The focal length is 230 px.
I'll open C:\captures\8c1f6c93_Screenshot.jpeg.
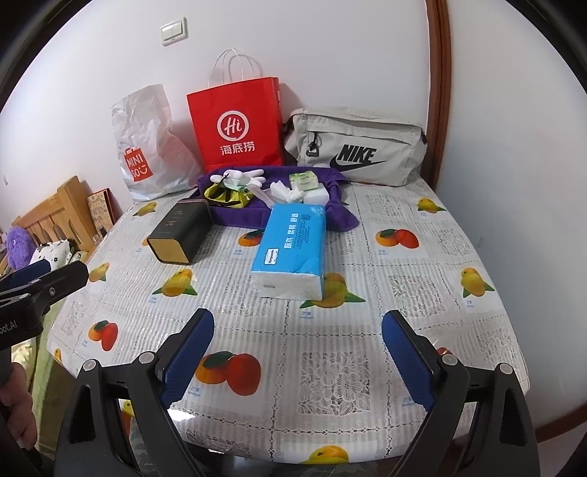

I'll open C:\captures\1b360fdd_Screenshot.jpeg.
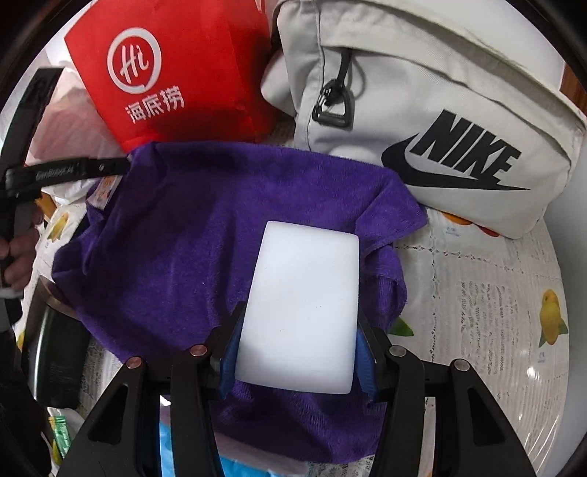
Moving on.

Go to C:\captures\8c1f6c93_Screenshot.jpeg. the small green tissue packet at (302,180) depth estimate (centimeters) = 43.2
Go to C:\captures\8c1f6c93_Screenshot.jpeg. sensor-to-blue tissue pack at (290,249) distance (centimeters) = 29.2
